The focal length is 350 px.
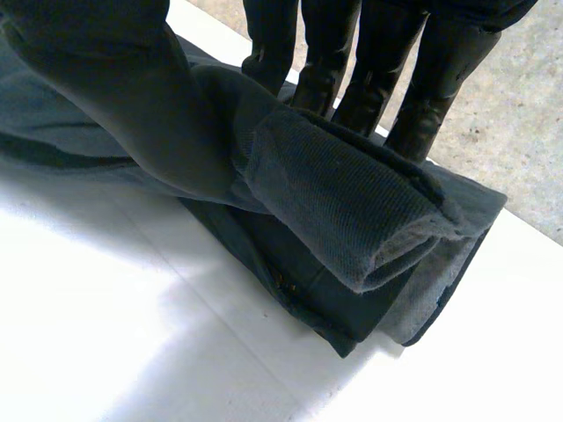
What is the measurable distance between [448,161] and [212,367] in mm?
566

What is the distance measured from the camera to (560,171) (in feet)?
1.681

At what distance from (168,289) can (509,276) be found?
40.8 cm

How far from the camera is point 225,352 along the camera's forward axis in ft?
0.558

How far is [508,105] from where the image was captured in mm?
528

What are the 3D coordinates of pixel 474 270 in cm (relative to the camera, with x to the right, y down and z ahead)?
(22.0, 7.0, 38.7)

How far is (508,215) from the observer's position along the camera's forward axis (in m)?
0.547

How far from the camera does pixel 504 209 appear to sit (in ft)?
1.841

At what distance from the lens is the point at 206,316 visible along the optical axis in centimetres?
17.9

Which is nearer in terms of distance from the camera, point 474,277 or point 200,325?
point 200,325

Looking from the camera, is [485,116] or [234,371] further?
[485,116]

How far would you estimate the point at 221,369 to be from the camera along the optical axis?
16.3cm

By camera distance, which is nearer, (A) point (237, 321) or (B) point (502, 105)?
(A) point (237, 321)

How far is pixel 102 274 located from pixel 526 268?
0.491 meters

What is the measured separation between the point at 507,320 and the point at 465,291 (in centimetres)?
5.0

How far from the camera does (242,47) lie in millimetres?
685

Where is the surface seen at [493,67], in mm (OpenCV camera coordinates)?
(330, -217, 527)
